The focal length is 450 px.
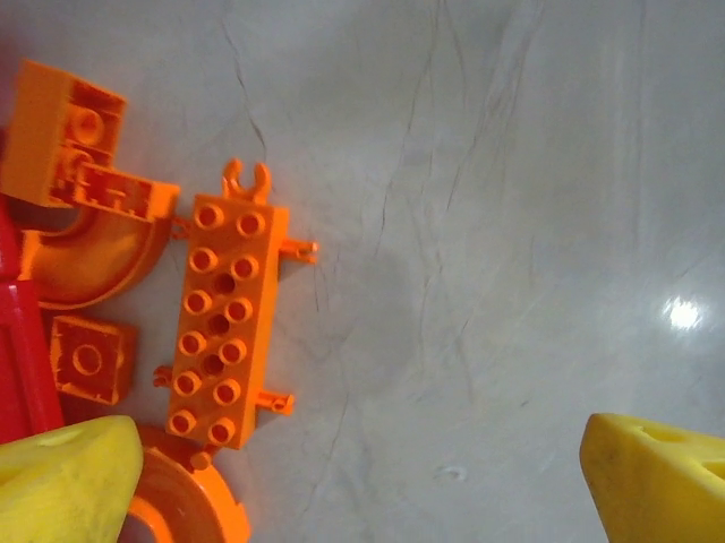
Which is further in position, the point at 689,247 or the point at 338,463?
the point at 338,463

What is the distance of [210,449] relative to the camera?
0.18m

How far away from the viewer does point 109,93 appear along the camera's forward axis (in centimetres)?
17.0

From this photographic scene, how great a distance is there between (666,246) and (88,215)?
0.22m

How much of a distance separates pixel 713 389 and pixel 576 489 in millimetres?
64

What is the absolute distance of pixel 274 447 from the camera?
0.624ft

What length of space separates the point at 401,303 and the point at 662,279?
0.320 ft

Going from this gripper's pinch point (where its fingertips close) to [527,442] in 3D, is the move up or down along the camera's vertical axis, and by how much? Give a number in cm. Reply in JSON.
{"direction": "down", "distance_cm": 3.3}

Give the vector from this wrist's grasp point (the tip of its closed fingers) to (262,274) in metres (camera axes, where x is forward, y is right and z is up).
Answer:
(0.070, -0.035, 0.035)

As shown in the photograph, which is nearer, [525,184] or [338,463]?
[525,184]

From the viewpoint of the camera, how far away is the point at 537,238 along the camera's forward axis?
16.9 cm

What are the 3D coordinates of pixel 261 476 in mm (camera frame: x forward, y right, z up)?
(192, -41, -89)

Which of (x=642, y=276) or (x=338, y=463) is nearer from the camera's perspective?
(x=642, y=276)

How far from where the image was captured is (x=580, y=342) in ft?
0.56

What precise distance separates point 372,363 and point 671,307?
11.5cm

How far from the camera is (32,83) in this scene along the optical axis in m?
0.15

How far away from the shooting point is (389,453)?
0.605 feet

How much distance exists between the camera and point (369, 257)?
0.580 feet

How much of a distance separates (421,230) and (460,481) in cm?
10.4

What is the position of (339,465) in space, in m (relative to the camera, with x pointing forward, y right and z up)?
(0.188, -0.007, -0.082)

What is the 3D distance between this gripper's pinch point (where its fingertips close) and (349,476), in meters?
0.11

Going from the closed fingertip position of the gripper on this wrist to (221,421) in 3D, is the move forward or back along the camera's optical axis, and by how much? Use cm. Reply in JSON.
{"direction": "forward", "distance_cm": 7.5}

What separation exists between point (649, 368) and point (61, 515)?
18.7cm

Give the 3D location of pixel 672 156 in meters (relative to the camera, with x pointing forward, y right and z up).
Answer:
(0.160, 0.115, 0.042)

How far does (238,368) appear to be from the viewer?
168 mm
